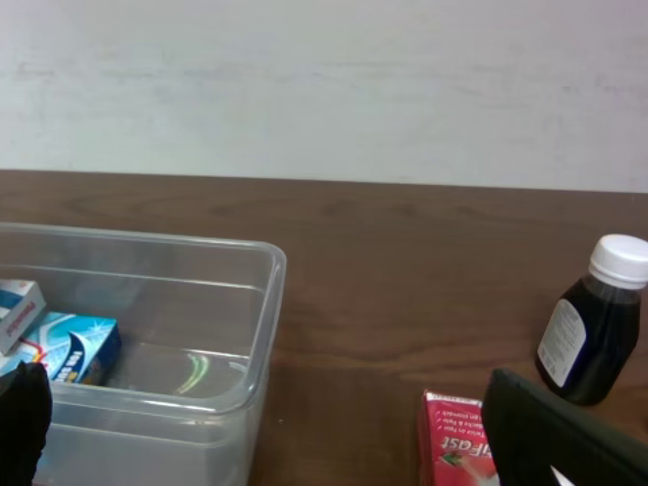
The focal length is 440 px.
> Determine the axial distance between the fingertips and the container near (159, 429). No need to be exact. Tell me briefly.
65 mm from the fingertips.
> Along the approach vector, what's the offset from the TCP to the white cap? No need to be exact. Tell me briefly.
About 148 mm.
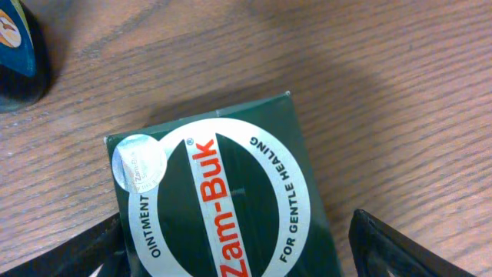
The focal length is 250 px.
> Determine the axial distance between the fingertips and the bottle. No need to be exact. Tell me briefly.
19 mm from the fingertips.
